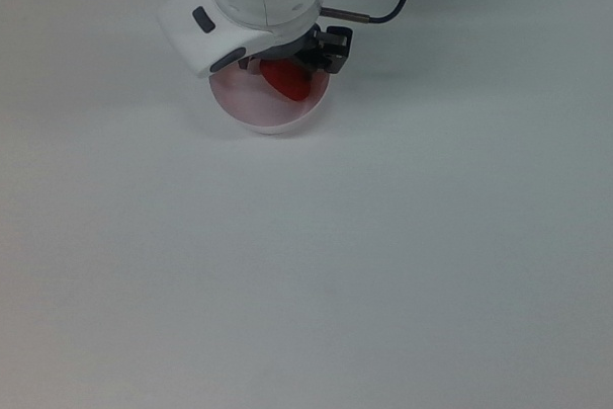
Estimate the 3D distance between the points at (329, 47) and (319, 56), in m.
0.044
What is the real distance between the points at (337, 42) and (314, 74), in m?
0.091
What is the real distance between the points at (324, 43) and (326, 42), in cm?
0.4
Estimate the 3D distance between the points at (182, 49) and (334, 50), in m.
0.161
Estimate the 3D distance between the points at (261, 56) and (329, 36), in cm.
7.2
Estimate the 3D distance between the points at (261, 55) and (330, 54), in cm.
7.6
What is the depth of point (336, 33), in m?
0.813
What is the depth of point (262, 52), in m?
0.749
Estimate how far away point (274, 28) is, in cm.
67.6
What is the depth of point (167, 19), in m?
0.689
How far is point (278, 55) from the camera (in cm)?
75.6
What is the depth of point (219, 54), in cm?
67.9
